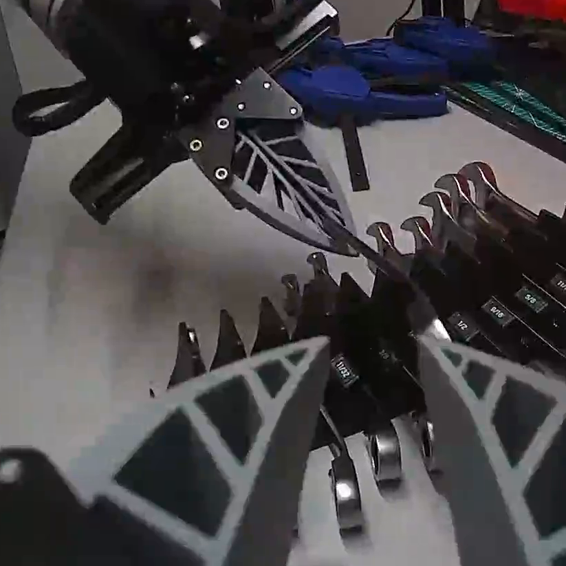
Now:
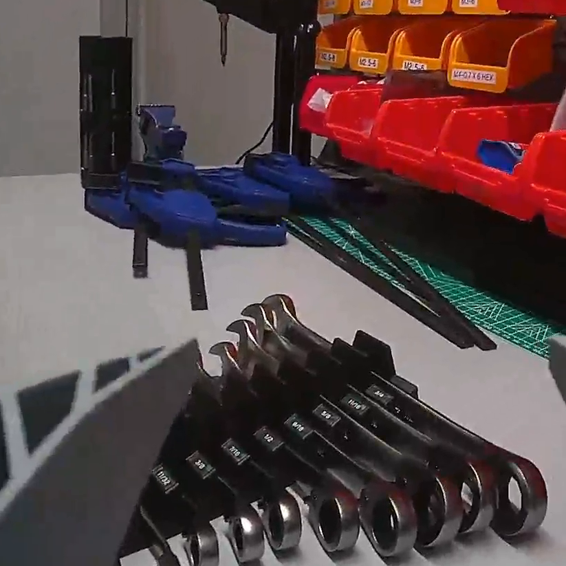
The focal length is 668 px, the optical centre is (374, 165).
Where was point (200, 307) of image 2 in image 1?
[362, 188]
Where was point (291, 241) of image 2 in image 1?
[453, 110]
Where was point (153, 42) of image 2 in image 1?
out of view
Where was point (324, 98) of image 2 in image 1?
out of view
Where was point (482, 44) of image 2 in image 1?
out of view
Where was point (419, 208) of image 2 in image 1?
out of view
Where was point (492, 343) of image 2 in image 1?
out of view
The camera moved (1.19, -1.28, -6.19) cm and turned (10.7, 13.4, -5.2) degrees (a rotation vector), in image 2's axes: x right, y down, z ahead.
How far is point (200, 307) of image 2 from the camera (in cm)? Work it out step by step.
Same point in image 1: (362, 188)
Lens distortion: small
Corrected for the turn = (362, 188) rotated by (-10.7, -13.4, 5.2) degrees = (191, 310)
Parallax in x = 191 − 200 = -9 px, too small to triangulate
Depth ≈ 52.0 cm
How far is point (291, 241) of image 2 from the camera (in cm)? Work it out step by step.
Same point in image 1: (453, 110)
Lens distortion: small
Corrected for the turn = (453, 110) rotated by (-10.7, -13.4, 5.2) degrees = (295, 236)
Parallax in y = 236 − 241 = -5 px, too small to triangulate
Depth ≈ 70.4 cm
